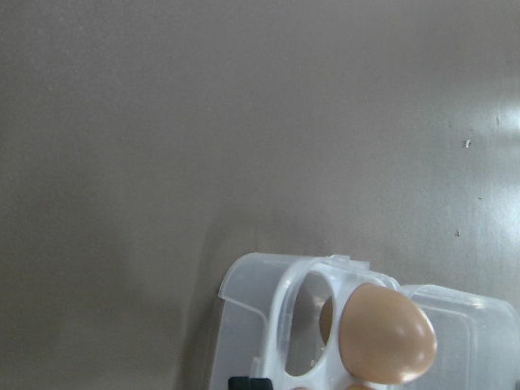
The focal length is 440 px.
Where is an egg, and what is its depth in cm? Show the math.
Location: (386, 338)
Edge pixels: (339, 325), (435, 349)
Apparent size = √((435 - 339)² + (349 - 325)²) = 99 px
Real size ≈ 4.1 cm
Distance from the camera = focal length × real size / apparent size = 440 × 4.1 / 99 = 18.2 cm
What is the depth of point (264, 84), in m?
0.212
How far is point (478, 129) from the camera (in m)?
0.450
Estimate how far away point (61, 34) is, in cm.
14.2
